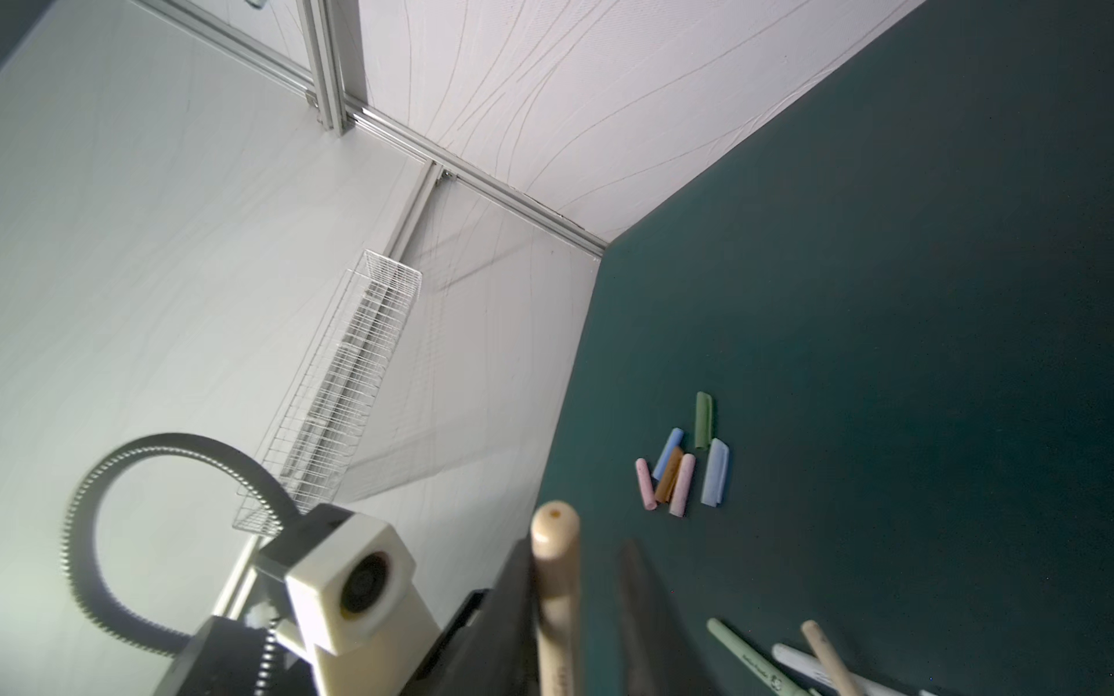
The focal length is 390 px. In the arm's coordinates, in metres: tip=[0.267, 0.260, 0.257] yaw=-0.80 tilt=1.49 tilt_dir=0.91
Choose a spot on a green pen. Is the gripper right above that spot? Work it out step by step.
Green pen: at (767, 673)
Spot straight below the gripper: below the image
Offset right in the image ≈ -0.132 m
Offset up in the image ≈ 0.041 m
Image right, in the arm's axes = (cos(yaw), sin(yaw)) = (cos(-0.80), sin(-0.80)) = (0.697, -0.717)
Image up, in the arm's axes = (-sin(yaw), cos(yaw)) = (0.717, 0.697)
Move = offset right × image right + offset up × image up = -0.132 × (0.697, -0.717) + 0.041 × (0.717, 0.697) = (-0.063, 0.123) m
New position = tip + move = (0.267, 0.260) + (-0.063, 0.123) = (0.204, 0.383) m
Length of the move = √((-0.063)² + 0.123²) = 0.138 m
Lined up (within 0.02 m)? 0.138 ≥ 0.02, so no
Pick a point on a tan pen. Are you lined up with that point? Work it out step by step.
Tan pen: at (554, 528)
Spot straight below the gripper: below the image
Offset right in the image ≈ 0.014 m
Offset up in the image ≈ -0.004 m
Image right, in the arm's axes = (cos(yaw), sin(yaw)) = (cos(-0.80), sin(-0.80)) = (0.697, -0.717)
Image up, in the arm's axes = (-sin(yaw), cos(yaw)) = (0.717, 0.697)
Move = offset right × image right + offset up × image up = 0.014 × (0.697, -0.717) + (-0.004) × (0.717, 0.697) = (0.007, -0.013) m
New position = tip + move = (0.267, 0.260) + (0.007, -0.013) = (0.274, 0.247) m
Length of the move = √(0.007² + (-0.013)²) = 0.015 m
Lined up (within 0.02 m)? 0.015 < 0.02, so yes
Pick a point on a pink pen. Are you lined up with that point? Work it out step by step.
Pink pen: at (640, 465)
Spot straight below the gripper: below the image
Offset right in the image ≈ -0.217 m
Offset up in the image ≈ 0.249 m
Image right, in the arm's axes = (cos(yaw), sin(yaw)) = (cos(-0.80), sin(-0.80)) = (0.697, -0.717)
Image up, in the arm's axes = (-sin(yaw), cos(yaw)) = (0.717, 0.697)
Move = offset right × image right + offset up × image up = -0.217 × (0.697, -0.717) + 0.249 × (0.717, 0.697) = (0.027, 0.329) m
New position = tip + move = (0.267, 0.260) + (0.027, 0.329) = (0.294, 0.589) m
Length of the move = √(0.027² + 0.329²) = 0.330 m
Lined up (within 0.02 m)? 0.330 ≥ 0.02, so no
